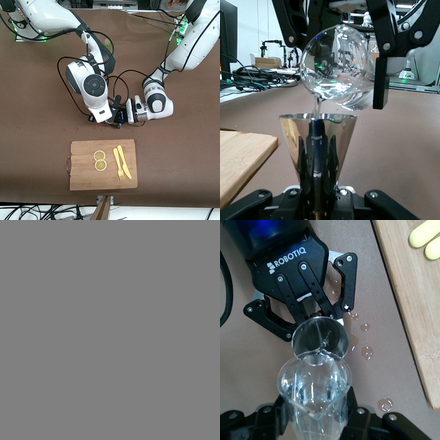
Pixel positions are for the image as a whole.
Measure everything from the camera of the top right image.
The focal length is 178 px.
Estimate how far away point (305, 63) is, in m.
0.157
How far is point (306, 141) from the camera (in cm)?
9.6
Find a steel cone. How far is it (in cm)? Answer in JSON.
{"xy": [318, 142], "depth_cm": 9.5}
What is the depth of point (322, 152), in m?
0.096
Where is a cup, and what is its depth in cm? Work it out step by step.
Position in the image: (336, 68)
Edges: (334, 101), (340, 24)
Apparent size = √((340 − 334)² + (101 − 24)²) = 77 px
Actual size ≈ 6.5 cm
Distance from the camera = focal length × actual size ÷ apparent size = 178 × 6.5 ÷ 77 = 15.0 cm
